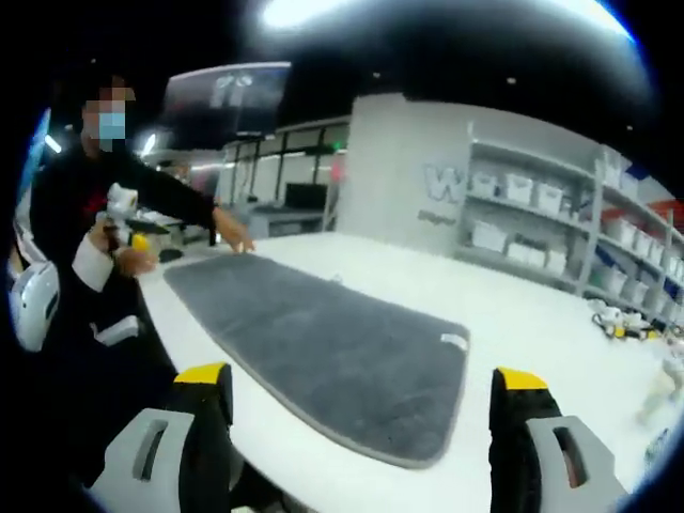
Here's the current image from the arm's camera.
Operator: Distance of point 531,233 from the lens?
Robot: 7.0 ft
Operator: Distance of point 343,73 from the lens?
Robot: 7.2 ft
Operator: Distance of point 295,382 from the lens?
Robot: 0.8 ft
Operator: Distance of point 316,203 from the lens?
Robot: 11.5 ft
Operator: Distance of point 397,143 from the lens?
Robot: 8.7 ft
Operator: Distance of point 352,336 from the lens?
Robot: 1.2 ft
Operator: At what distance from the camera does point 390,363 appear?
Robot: 1.0 ft
